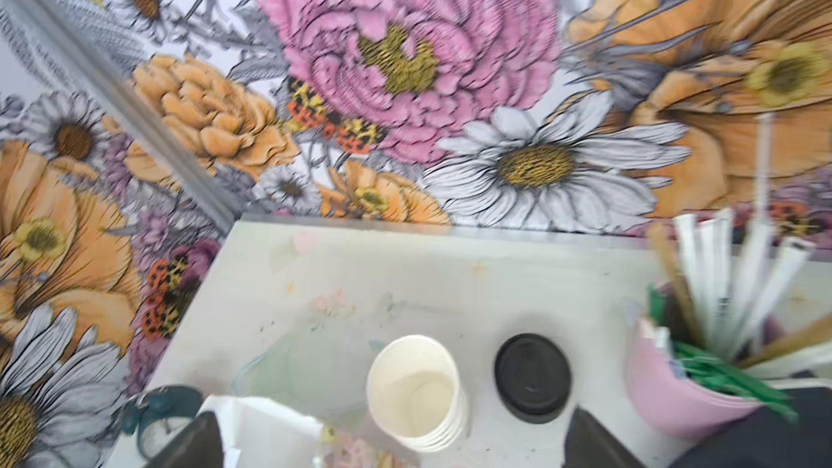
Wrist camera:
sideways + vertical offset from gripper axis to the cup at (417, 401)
2.3 cm to the right, 27.0 cm down.

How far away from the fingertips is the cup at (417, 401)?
34.9 cm.

